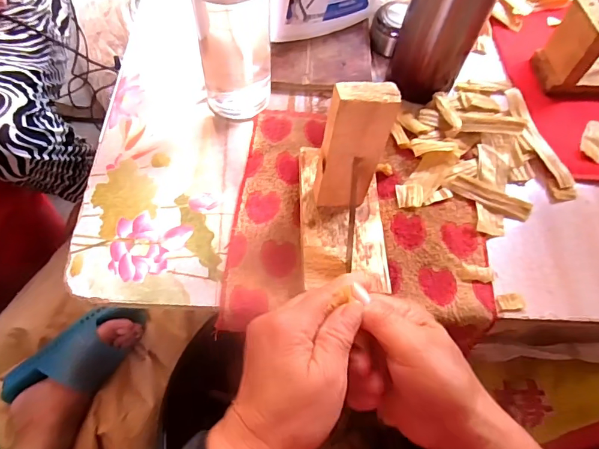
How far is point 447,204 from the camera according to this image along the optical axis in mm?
419

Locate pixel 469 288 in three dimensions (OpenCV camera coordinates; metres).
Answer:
(0.144, 0.055, 0.378)

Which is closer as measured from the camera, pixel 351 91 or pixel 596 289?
pixel 351 91

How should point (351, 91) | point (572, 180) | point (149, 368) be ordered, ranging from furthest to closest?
point (149, 368) → point (572, 180) → point (351, 91)

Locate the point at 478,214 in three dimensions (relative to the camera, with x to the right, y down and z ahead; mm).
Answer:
(165, -9, 414)

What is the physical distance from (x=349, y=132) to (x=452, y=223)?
158 millimetres

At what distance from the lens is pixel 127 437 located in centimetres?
54.5

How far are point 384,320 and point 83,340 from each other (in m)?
0.40

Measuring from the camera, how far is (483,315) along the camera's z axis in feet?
1.21

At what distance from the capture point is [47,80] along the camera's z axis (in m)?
0.61

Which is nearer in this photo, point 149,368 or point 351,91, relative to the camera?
point 351,91

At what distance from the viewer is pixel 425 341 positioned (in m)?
0.27

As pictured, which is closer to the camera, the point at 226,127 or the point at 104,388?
the point at 226,127

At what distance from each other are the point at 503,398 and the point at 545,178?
0.25 metres

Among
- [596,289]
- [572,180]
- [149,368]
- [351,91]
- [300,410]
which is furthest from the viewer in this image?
[149,368]

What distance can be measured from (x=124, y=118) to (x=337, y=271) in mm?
280

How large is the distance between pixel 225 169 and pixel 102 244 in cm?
13.6

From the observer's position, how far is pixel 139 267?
363mm

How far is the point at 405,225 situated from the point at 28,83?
52.7 cm

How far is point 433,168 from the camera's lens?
42.7 centimetres

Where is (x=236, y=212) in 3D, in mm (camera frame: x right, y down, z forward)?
(-60, -11, 395)

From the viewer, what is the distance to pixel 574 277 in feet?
1.31

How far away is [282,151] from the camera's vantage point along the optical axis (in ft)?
1.41
